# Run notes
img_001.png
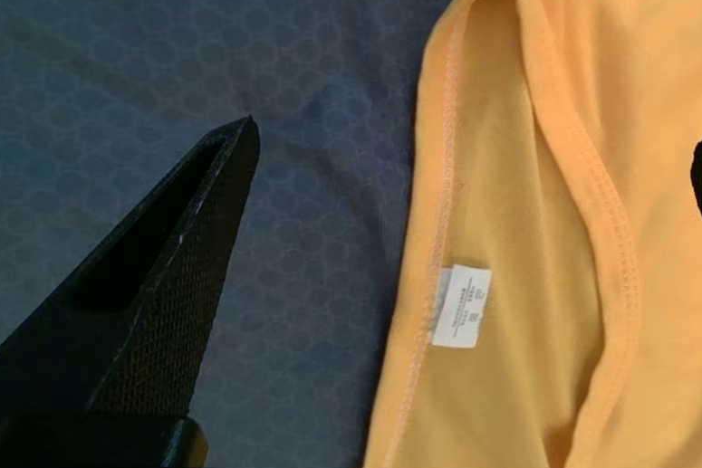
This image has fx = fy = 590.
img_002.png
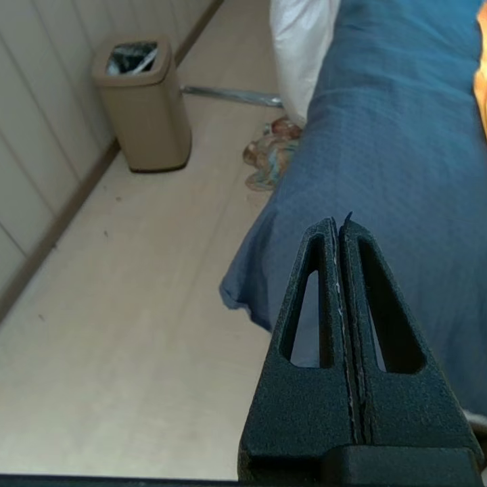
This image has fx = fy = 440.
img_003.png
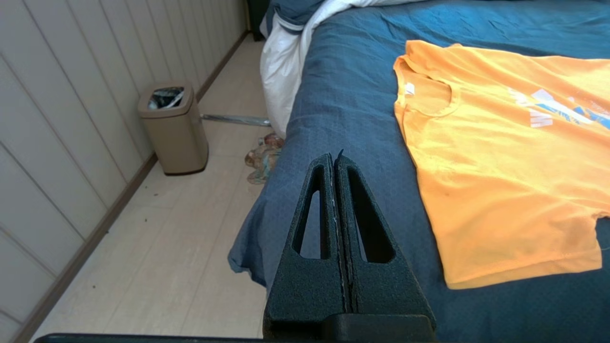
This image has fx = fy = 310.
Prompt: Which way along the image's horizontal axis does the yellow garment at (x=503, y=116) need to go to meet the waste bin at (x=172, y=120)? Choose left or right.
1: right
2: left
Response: 2

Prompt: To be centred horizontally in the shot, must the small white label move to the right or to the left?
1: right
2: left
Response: 2

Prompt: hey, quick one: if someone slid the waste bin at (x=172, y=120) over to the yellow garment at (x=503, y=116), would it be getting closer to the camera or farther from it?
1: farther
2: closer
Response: 2

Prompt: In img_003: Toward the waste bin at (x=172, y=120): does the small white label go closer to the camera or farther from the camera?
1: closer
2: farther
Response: 2

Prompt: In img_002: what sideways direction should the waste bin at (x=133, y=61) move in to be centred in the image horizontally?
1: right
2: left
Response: 1

